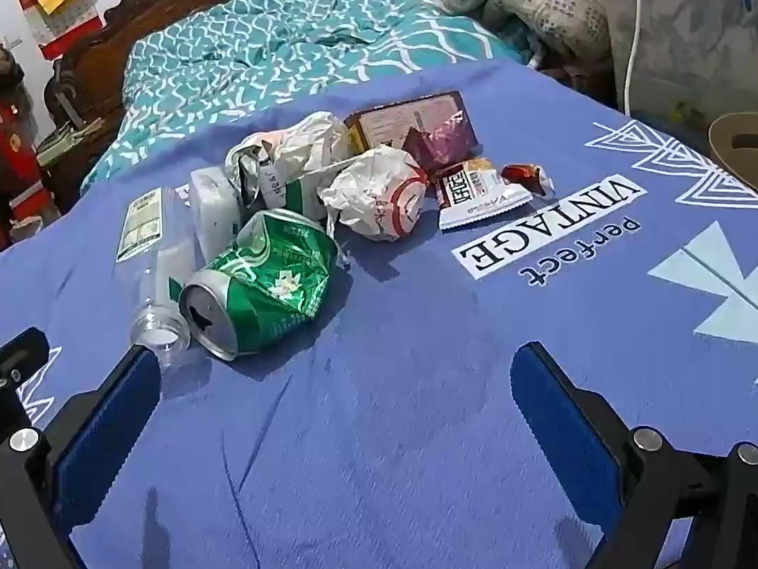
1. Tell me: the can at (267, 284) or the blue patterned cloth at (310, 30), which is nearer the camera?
The can is closer to the camera.
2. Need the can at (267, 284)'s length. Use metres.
I'd put the can at (267, 284) at 0.109m.
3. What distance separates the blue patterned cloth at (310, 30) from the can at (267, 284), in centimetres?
Just about 126.7cm.
